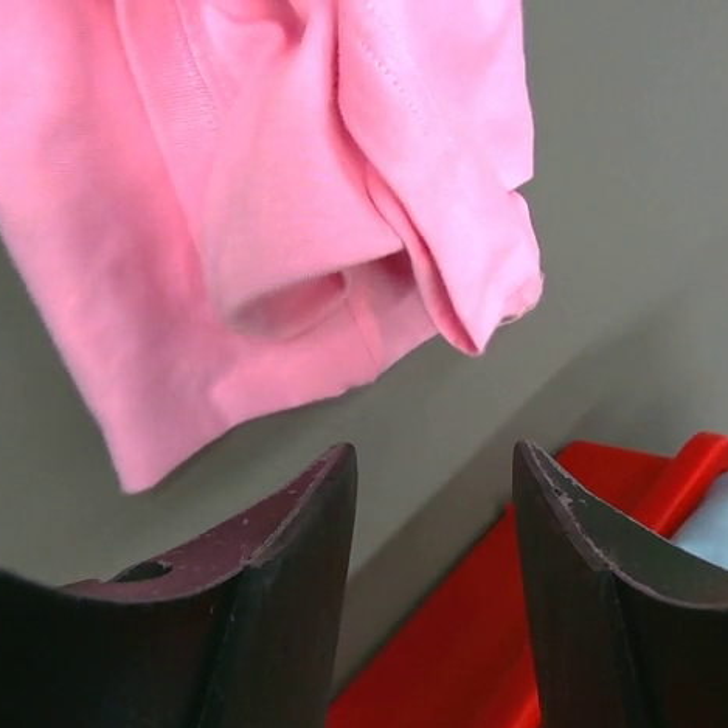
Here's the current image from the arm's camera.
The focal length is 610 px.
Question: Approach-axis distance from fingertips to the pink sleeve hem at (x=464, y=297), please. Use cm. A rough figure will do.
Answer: 4 cm.

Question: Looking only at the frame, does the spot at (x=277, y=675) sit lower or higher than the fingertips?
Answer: Lower.

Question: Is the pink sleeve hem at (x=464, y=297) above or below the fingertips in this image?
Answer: Above.

